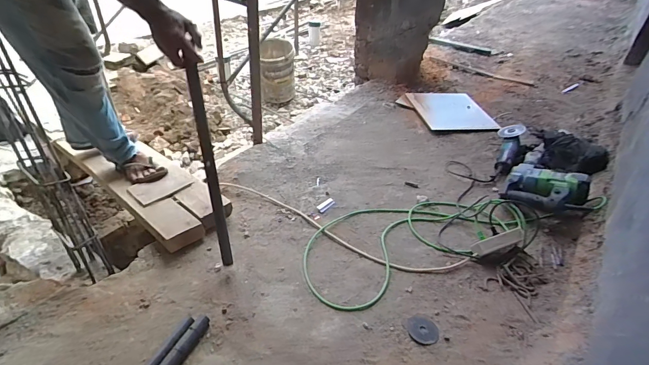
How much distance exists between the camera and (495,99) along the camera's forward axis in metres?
1.978

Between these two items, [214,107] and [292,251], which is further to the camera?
[214,107]

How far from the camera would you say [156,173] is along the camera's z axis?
4.132ft

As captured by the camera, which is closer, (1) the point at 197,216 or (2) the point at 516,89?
(1) the point at 197,216

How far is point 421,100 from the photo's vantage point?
190.6 centimetres

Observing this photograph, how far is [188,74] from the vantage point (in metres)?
0.850

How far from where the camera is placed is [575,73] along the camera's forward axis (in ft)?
7.580

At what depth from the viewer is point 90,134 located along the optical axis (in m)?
1.208

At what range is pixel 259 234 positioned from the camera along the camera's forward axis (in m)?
1.144

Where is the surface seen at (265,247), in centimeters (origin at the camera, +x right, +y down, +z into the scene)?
(-18.0, 19.8, 110.5)

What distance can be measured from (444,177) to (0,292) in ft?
4.635

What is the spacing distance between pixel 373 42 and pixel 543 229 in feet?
4.106

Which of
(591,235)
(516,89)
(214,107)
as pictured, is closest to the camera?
(591,235)

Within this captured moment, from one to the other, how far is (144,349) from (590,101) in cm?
239.3

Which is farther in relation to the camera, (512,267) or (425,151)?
(425,151)

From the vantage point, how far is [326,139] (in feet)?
5.215

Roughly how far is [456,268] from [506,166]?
559 mm

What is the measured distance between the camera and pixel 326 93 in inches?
112.22

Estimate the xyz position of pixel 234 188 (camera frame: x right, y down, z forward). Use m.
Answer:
(-0.321, 0.020, 1.295)

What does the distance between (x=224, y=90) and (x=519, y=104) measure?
4.964ft

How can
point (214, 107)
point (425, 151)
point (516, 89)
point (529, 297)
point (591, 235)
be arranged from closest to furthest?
1. point (529, 297)
2. point (591, 235)
3. point (425, 151)
4. point (516, 89)
5. point (214, 107)

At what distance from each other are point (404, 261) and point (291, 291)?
352 millimetres

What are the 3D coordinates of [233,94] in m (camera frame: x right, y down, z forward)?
(-0.654, -0.627, 2.607)
